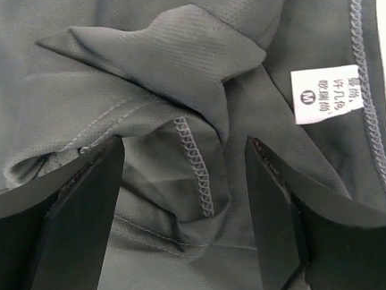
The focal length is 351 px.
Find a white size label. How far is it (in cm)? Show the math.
Position in the image: (321, 96)
Opposite edges: (293, 98), (360, 91)
Apparent size = sqrt((360 - 293)^2 + (98 - 91)^2) = 67 px
Real size ≈ 3.0 cm
Depth = focal length * real size / apparent size = 351 * 3.0 / 67 = 15.7 cm
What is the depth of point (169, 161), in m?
0.17
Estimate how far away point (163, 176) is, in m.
0.18
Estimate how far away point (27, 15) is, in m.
0.18
